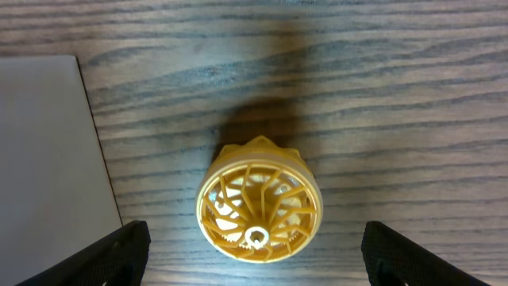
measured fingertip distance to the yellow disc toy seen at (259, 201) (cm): 1.3
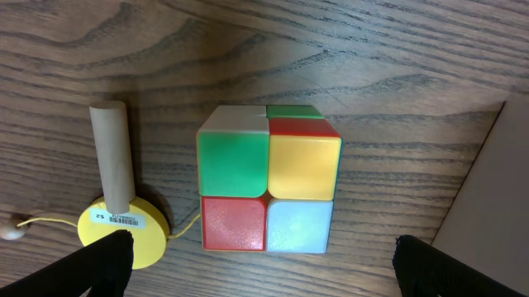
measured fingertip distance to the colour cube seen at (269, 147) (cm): 3.5
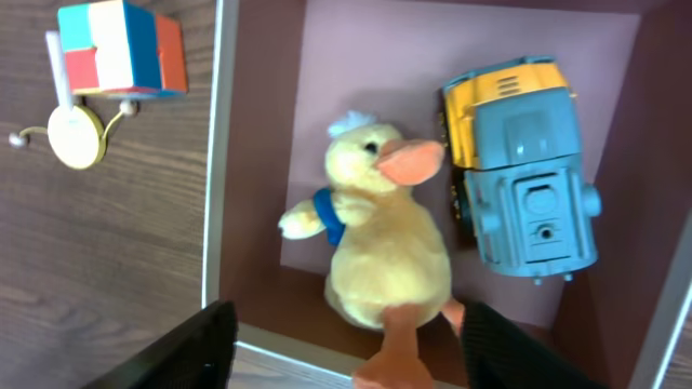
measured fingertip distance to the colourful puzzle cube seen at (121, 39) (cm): 21.5
